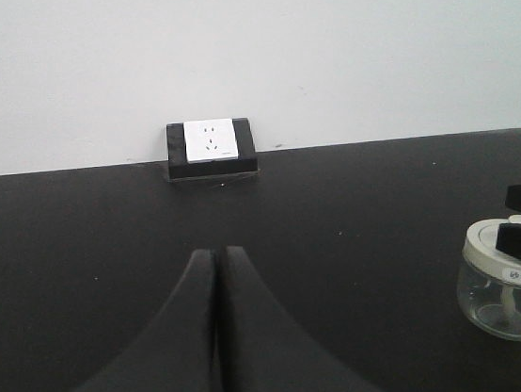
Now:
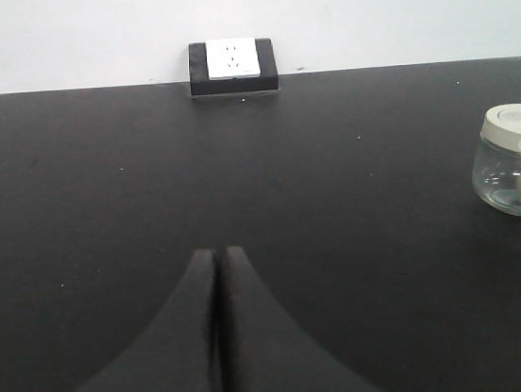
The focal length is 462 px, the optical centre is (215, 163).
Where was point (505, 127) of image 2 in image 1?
[487, 253]
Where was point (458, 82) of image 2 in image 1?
[434, 162]
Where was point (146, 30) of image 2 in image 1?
[123, 112]
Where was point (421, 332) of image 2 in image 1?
out of view
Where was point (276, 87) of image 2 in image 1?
[254, 168]
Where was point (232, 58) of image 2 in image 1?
[210, 140]
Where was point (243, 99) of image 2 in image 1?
[222, 183]
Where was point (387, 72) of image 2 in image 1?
[364, 149]
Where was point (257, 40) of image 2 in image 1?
[234, 121]
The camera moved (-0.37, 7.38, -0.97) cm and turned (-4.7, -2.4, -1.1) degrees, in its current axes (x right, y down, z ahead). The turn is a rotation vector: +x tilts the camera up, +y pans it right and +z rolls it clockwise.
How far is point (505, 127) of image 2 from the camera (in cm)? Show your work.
Match in image 1: (487, 253)
Lens distortion: small
Without the rotation = (487, 253) rotated by (4.7, 2.4, 1.1) degrees = (508, 221)
Shift in y = 221 - 127 = 94 px
Pixels from centre = 221 - 163 = 58 px
Depth = (focal length · move down - pixels from centre · move ahead) / shift = (462 · 7.38 - 58 · (-0.97)) / 94 = (3409.56 - (-56.26)) / 94 = 3465.82 / 94 = 36.9 cm
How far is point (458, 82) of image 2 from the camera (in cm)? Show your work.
Match in image 1: (434, 162)
Lens distortion: small
Without the rotation = (434, 162) rotated by (4.7, 2.4, 1.1) degrees = (459, 128)
Shift in y = 128 - 82 = 46 px
Pixels from centre = 128 - 163 = -35 px
Depth = (focal length · move down - pixels from centre · move ahead) / shift = (462 · 7.38 - (-35) · (-0.97)) / 46 = (3409.56 - 33.95) / 46 = 3375.61 / 46 = 73.4 cm
